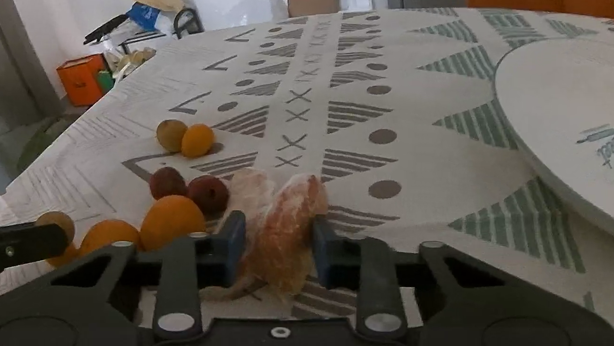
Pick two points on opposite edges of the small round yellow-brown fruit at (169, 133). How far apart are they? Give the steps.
Real size: about 2.4 cm
Edges: (165, 149), (174, 119)
Size in the image = sqrt((174 - 165)^2 + (149 - 119)^2) = 31 px
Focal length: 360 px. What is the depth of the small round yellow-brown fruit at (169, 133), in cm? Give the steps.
Distance from the camera = focal length * real size / size in the image = 360 * 2.4 / 31 = 27.9 cm
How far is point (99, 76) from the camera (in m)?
2.098
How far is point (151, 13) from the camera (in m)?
1.689
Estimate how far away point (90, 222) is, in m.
0.227
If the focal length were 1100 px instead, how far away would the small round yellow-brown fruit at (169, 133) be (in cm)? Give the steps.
Distance from the camera = focal length * real size / size in the image = 1100 * 2.4 / 31 = 85.2 cm
